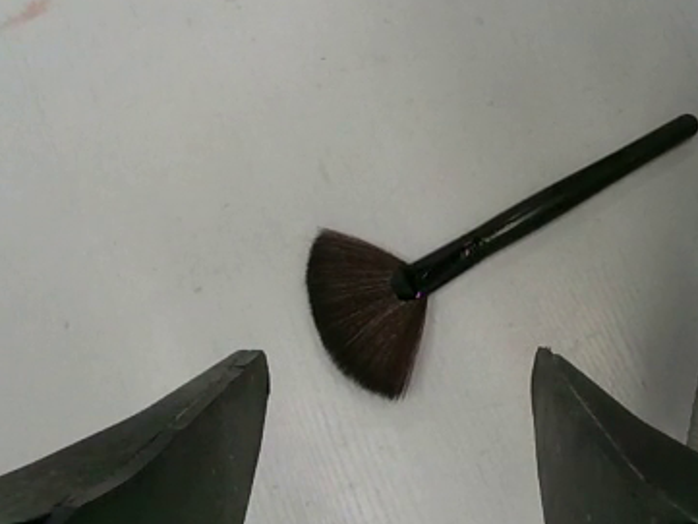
**Question:** distance camera pixel column 12, row 296
Answer in mm.
**Answer:** The range from the camera to pixel column 12, row 296 is 379 mm.

**Question:** distance camera pixel column 157, row 244
Answer in mm.
**Answer:** The range from the camera to pixel column 157, row 244 is 367 mm.

**Question:** distance camera pixel column 341, row 250
Answer in mm.
**Answer:** The range from the camera to pixel column 341, row 250 is 341 mm.

**Question:** distance camera pixel column 689, row 279
Answer in mm.
**Answer:** The range from the camera to pixel column 689, row 279 is 312 mm.

**Question:** distance camera pixel column 229, row 95
Answer in mm.
**Answer:** The range from the camera to pixel column 229, row 95 is 373 mm.

